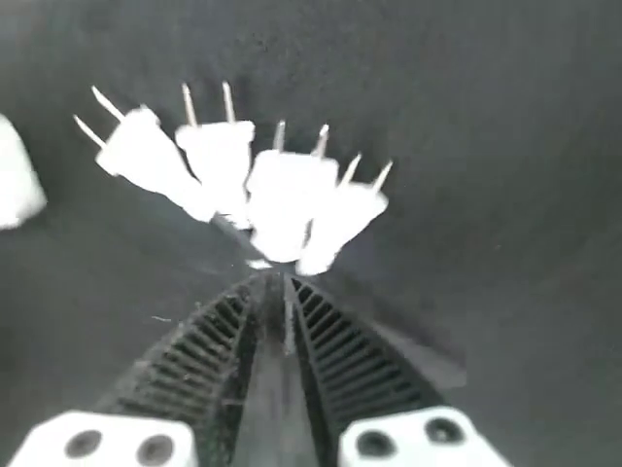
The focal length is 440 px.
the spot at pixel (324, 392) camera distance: 0.088 metres
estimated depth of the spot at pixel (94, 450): 0.074 metres
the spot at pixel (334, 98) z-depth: 0.150 metres
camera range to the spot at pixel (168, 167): 0.159 metres
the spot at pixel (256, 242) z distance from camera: 0.170 metres
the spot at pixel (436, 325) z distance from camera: 0.188 metres
